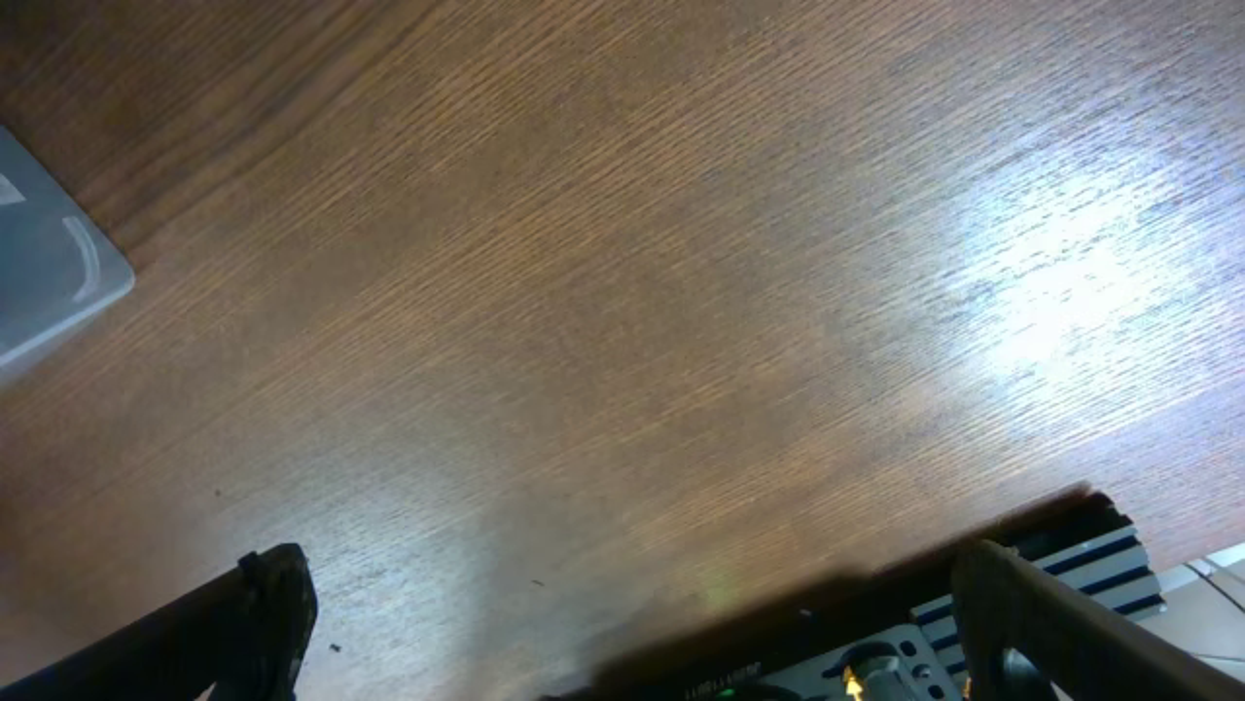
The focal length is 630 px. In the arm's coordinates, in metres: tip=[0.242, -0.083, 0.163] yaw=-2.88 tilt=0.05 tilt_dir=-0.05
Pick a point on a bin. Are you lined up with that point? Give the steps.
Bin: pixel (47, 273)
Spot straight below the gripper: (639, 262)
Offset right in the image ≈ -0.205 m
Offset up in the image ≈ 0.005 m
Image right, in the arm's axes = (cos(yaw), sin(yaw)) = (cos(-2.88), sin(-2.88)) = (-0.966, -0.259)
Image up, in the arm's axes = (-sin(yaw), cos(yaw)) = (0.259, -0.966)
Move = offset right * image right + offset up * image up = -0.205 * (-0.966, -0.259) + 0.005 * (0.259, -0.966) = (0.199, 0.048) m
Target = tip + move = (0.242, -0.083) + (0.199, 0.048) = (0.441, -0.035) m
Distance to move = sqrt(0.199^2 + 0.048^2) = 0.205 m
Lined up (within 0.02 m)? 0.205 >= 0.02, so no
